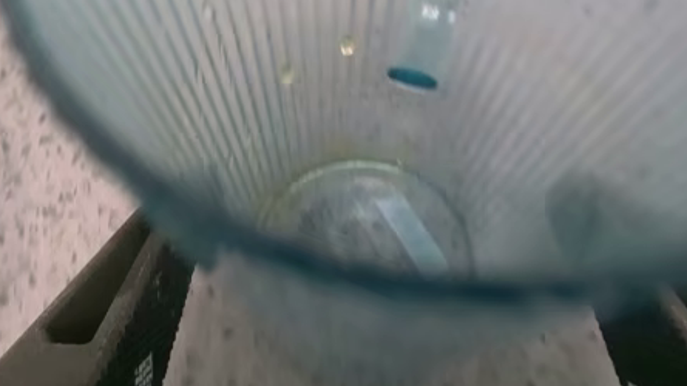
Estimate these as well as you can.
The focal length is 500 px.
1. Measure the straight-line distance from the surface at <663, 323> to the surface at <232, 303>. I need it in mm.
Best guess: 103 millimetres.
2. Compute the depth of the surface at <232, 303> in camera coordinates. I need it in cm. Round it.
14 centimetres from the camera.
